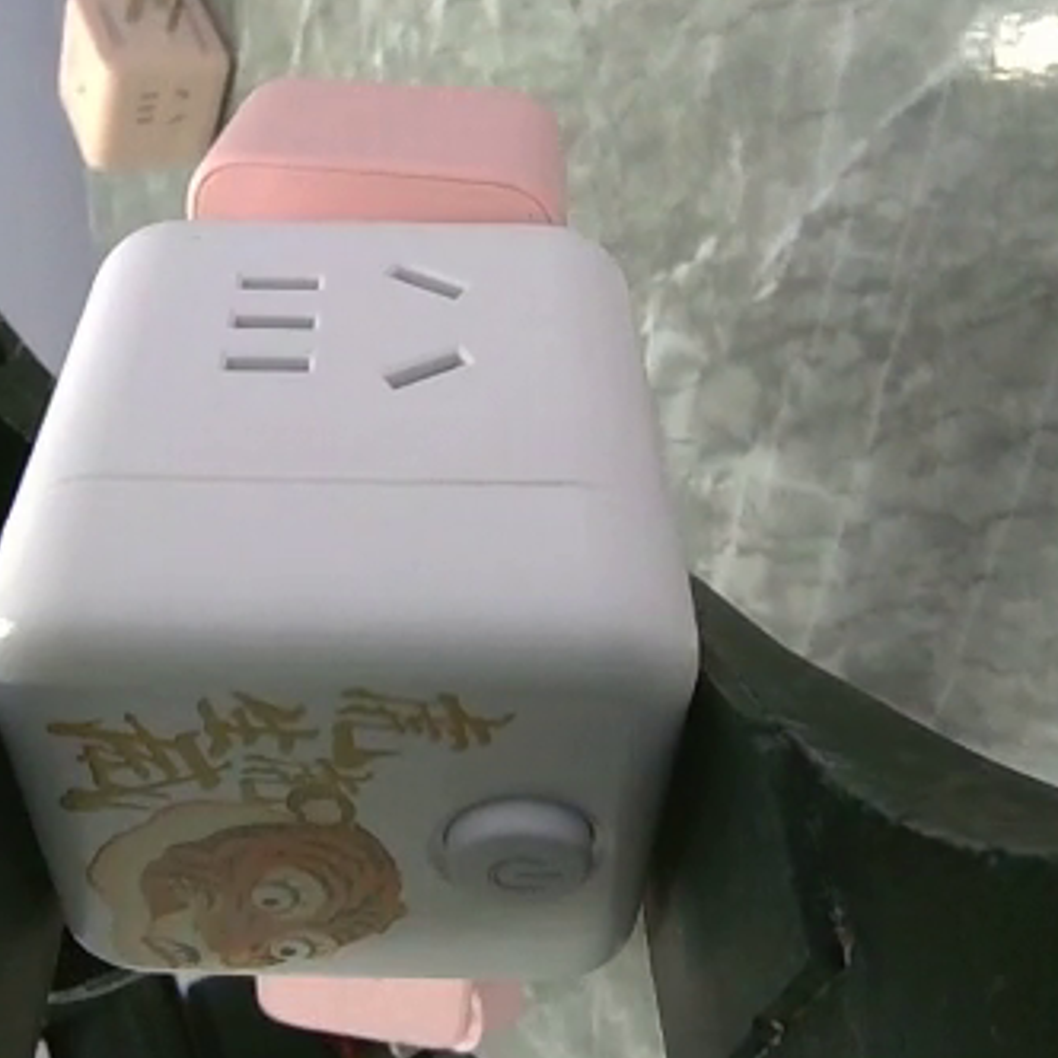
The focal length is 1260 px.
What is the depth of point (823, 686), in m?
0.098
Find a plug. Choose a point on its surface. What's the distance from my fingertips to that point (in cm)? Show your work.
Where the fingertips would meet: at (357, 567), depth ≈ 14.9 cm
Plug: at (339, 568), depth ≈ 9.7 cm
Forward = object depth - fingertip depth = 9.7 - 14.9 = -5.2 cm
Right of the fingertips ≈ 0.0 cm
Down from the fingertips ≈ -0.6 cm
Distance = √(forward² + right² + down²) = √((-5.2)² + 0.0² + (-0.6)²) = 5.2 cm
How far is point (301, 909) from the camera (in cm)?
11.3
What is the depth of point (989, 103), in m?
0.222
